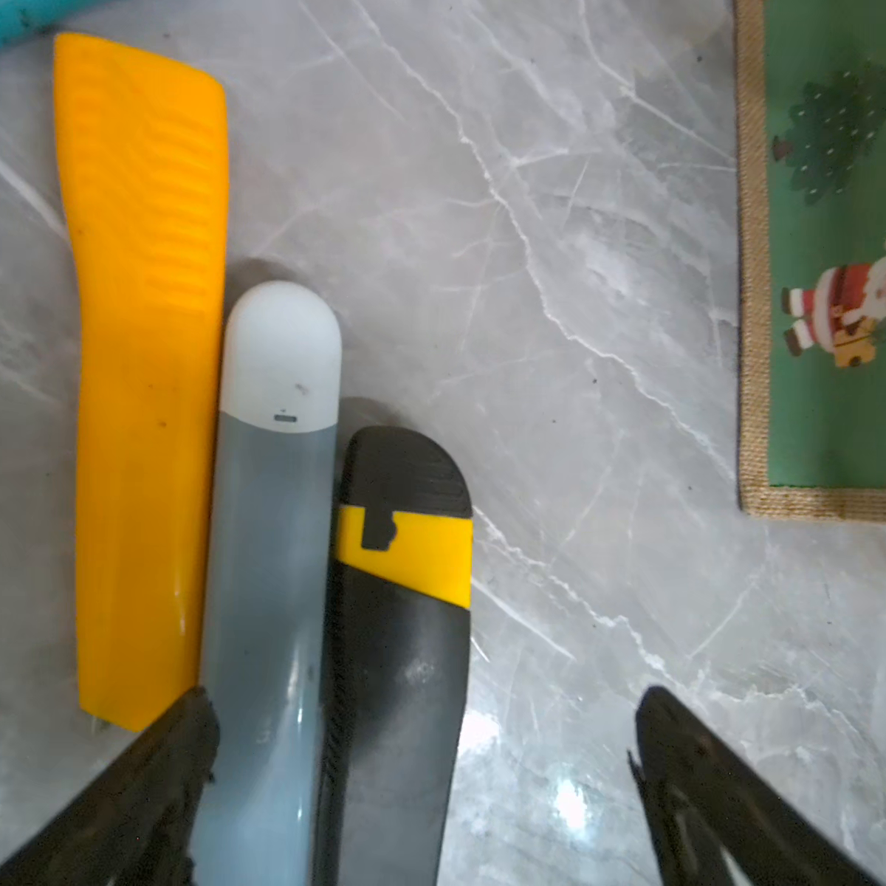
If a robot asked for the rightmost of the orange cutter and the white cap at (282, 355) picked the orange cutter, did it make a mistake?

Yes

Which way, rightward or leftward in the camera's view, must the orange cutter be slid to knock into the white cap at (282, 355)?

Rightward

